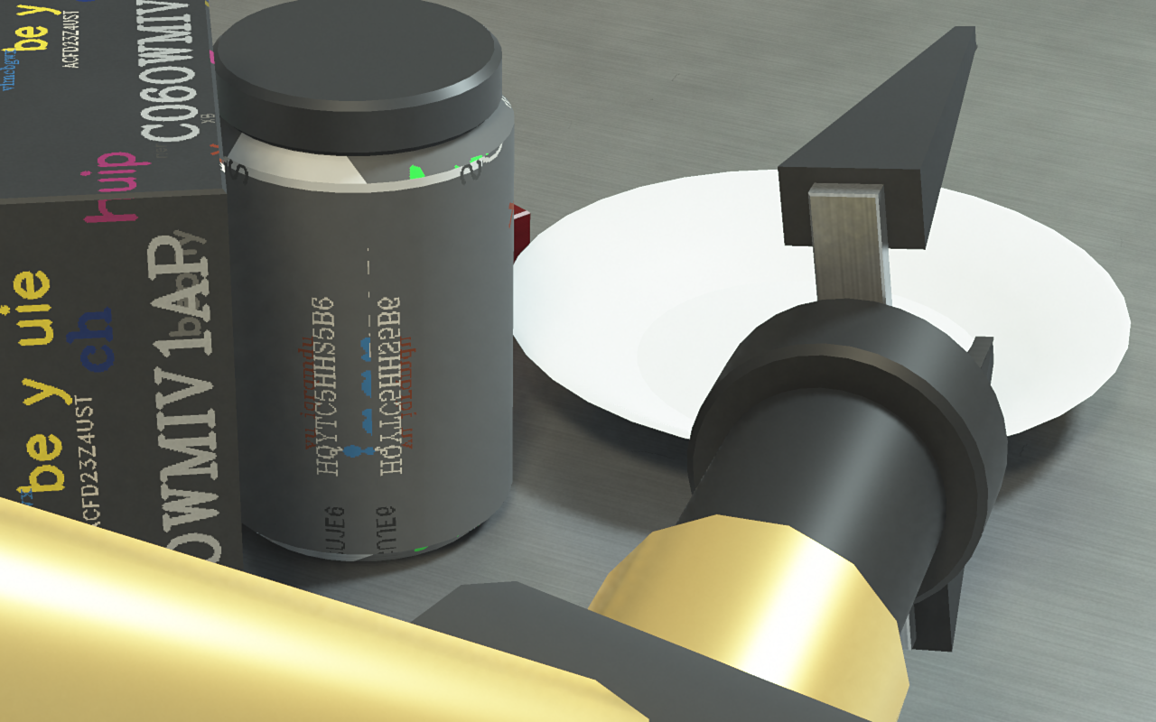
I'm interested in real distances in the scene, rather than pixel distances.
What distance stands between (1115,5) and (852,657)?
27.57 inches

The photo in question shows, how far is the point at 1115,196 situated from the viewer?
102.1cm

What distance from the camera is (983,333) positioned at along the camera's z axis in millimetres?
921

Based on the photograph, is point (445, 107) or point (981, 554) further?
point (981, 554)

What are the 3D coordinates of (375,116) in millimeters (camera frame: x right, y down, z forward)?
(-50, -60, 749)

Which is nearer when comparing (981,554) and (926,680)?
(926,680)

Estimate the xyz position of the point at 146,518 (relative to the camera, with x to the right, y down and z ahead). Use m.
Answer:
(-0.084, 0.031, 0.594)

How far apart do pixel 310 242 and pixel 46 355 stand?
7.58 inches

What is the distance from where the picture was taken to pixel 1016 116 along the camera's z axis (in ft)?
3.537

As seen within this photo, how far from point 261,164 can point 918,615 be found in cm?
21.5

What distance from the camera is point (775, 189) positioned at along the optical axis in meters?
0.973

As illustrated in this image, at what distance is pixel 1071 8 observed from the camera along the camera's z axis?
1.170m

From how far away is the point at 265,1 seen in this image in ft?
3.817

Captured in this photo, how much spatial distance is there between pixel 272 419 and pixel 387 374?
0.115 feet

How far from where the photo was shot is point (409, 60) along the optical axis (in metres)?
0.771

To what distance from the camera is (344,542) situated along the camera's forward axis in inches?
31.61

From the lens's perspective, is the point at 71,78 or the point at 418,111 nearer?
the point at 71,78
